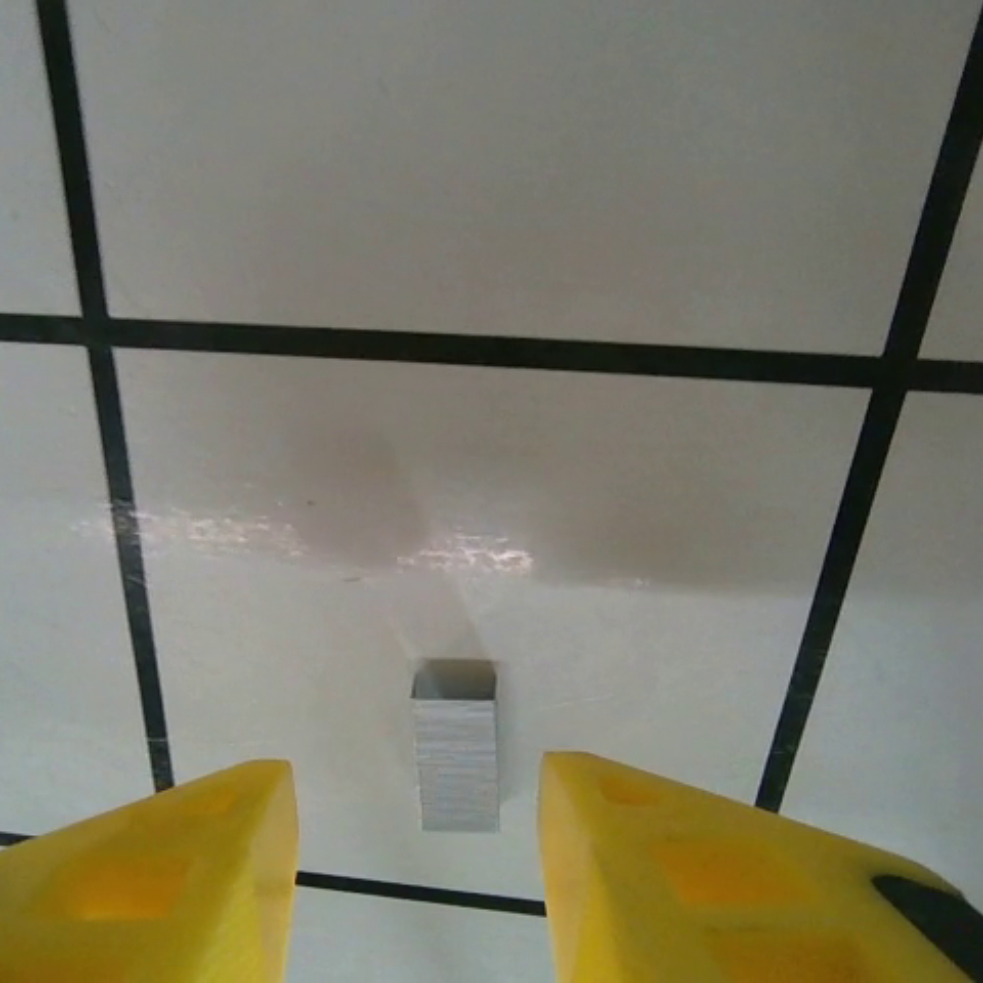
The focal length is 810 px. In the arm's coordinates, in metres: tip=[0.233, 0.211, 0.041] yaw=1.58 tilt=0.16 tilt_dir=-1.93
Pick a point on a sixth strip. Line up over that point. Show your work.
Sixth strip: pixel (457, 744)
Spot straight below the gripper: (443, 647)
Gap right in the image ~ 0.002 m
Gap up in the image ~ -0.017 m
Image right, in the arm's axes = (cos(yaw), sin(yaw)) = (cos(1.58), sin(1.58)) = (-0.009, 1.000)
Image up, in the arm's axes = (-sin(yaw), cos(yaw)) = (-1.000, -0.009)
Move = gap right * image right + gap up * image up = 0.002 * (-0.009, 1.000) + (-0.017) * (-1.000, -0.009) = (0.017, 0.002) m
Target = tip + move = (0.233, 0.211) + (0.017, 0.002) = (0.250, 0.213) m
Length of the move = sqrt(0.017**2 + 0.002**2) = 0.017 m
Lined up already (within 0.02 m)? 0.017 < 0.02, so yes
